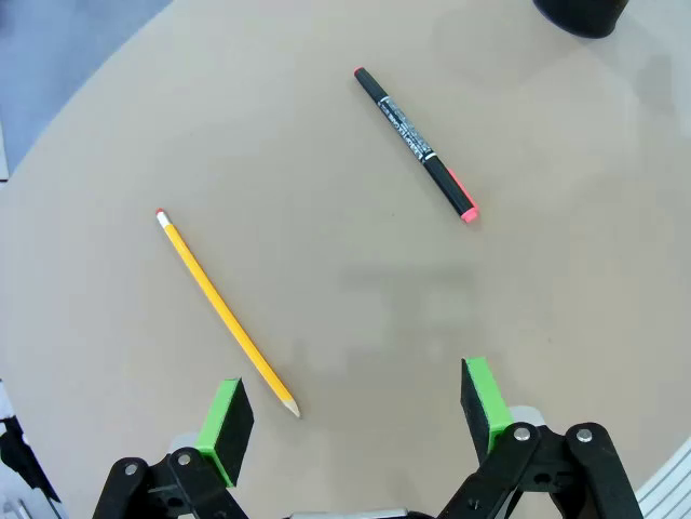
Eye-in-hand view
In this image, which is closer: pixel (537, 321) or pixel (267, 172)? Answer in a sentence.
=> Out of pixel (537, 321) and pixel (267, 172), closest to the camera is pixel (537, 321).
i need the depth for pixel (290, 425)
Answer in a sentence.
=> Looking through the camera, pixel (290, 425) is about 24.9 centimetres away.
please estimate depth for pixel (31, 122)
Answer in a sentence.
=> Measured from the camera, pixel (31, 122) is 32.9 centimetres away.
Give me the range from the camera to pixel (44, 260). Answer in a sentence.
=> Pixel (44, 260) is at a depth of 29.9 centimetres.
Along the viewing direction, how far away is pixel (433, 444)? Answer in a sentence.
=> The depth of pixel (433, 444) is 23.3 centimetres.
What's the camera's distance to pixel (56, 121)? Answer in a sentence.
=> Pixel (56, 121) appears at a camera distance of 31.7 centimetres.
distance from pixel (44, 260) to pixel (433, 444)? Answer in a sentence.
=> distance from pixel (44, 260) to pixel (433, 444) is roughly 37.6 centimetres
